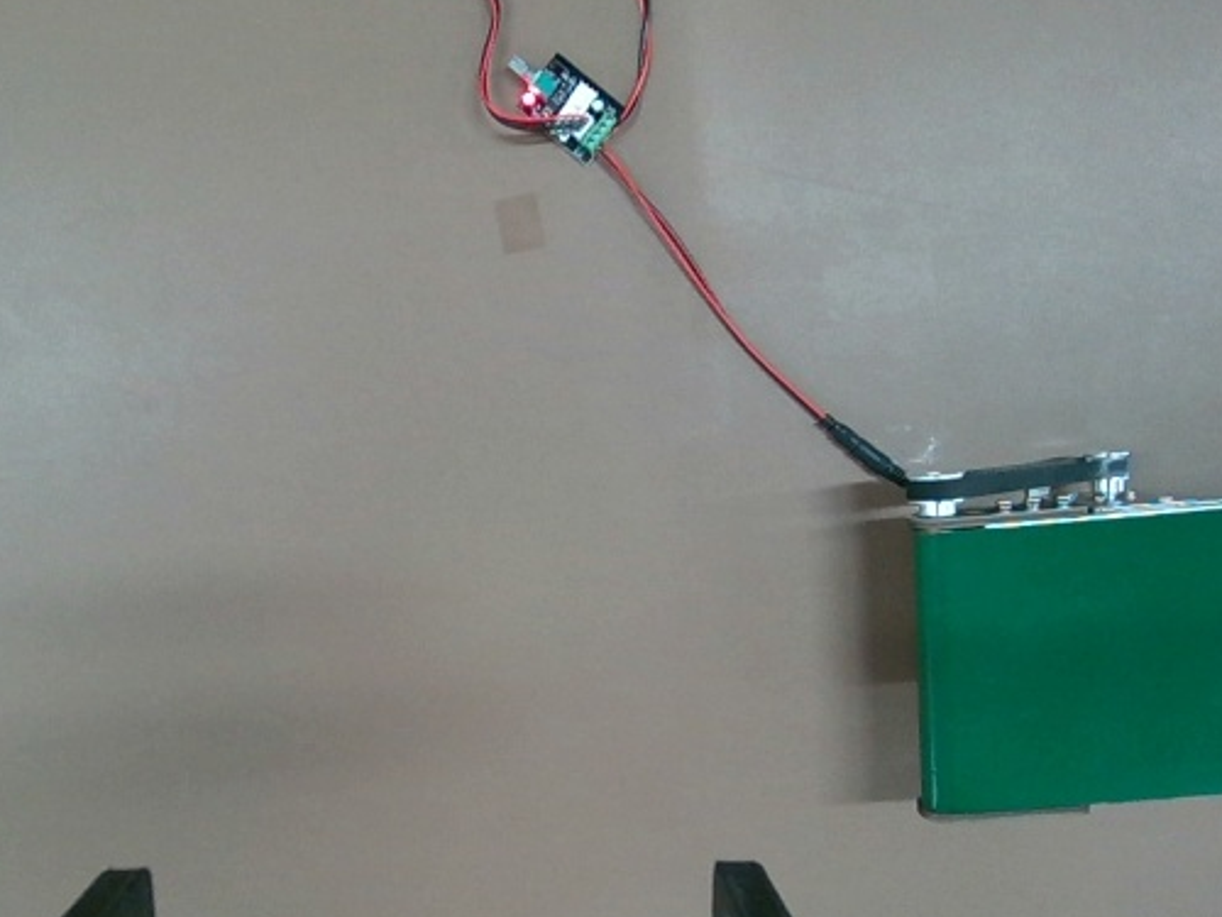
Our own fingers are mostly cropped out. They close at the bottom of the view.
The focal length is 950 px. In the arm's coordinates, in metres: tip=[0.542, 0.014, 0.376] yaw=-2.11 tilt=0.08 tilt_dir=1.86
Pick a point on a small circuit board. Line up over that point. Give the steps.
Small circuit board: pixel (565, 96)
Where the gripper would land: (517, 538)
Offset right in the image ~ 0.031 m
Offset up in the image ~ 0.239 m
Image right, in the arm's axes = (cos(yaw), sin(yaw)) = (cos(-2.11), sin(-2.11)) = (-0.513, -0.858)
Image up, in the arm's axes = (-sin(yaw), cos(yaw)) = (0.858, -0.513)
Move = offset right * image right + offset up * image up = 0.031 * (-0.513, -0.858) + 0.239 * (0.858, -0.513) = (0.189, -0.149) m
New position = tip + move = (0.542, 0.014) + (0.189, -0.149) = (0.731, -0.135) m
Length of the move = sqrt(0.189**2 + (-0.149)**2) = 0.241 m
Lined up before moving (within 0.02 m)? 0.241 >= 0.02, so no
